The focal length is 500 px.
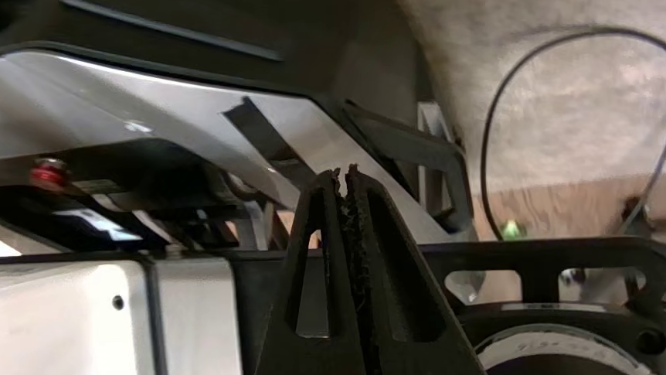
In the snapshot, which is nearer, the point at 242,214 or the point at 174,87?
the point at 174,87

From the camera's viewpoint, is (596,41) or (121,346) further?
(596,41)

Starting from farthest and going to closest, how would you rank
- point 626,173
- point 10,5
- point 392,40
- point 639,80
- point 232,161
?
point 626,173 > point 639,80 > point 392,40 > point 232,161 > point 10,5

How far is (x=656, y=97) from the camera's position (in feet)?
1.867

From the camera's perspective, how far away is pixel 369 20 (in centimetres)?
36.9

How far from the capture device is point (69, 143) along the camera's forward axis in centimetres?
32.2

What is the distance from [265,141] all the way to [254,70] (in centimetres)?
4.9

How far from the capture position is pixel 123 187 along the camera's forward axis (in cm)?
41.9

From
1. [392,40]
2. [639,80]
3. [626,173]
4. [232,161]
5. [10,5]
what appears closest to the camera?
[10,5]

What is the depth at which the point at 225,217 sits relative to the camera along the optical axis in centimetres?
48.8

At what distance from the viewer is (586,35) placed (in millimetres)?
495

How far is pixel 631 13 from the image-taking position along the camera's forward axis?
0.472 meters

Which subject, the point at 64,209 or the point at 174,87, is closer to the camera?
the point at 174,87

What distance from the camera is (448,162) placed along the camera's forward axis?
0.357 metres

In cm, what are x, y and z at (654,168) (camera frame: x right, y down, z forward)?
(42.3, -2.4, 68.6)

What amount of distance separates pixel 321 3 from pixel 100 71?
15.3cm

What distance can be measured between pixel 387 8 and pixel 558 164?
0.398 meters

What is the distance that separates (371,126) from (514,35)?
0.832ft

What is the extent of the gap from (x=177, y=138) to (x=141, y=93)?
45 millimetres

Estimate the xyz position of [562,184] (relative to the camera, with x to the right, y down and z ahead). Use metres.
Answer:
(0.329, -0.004, 0.740)

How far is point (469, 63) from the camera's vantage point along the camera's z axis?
538 mm

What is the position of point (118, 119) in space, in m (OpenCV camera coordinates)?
(-0.130, -0.041, 0.293)

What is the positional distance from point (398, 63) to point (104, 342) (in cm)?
29.6
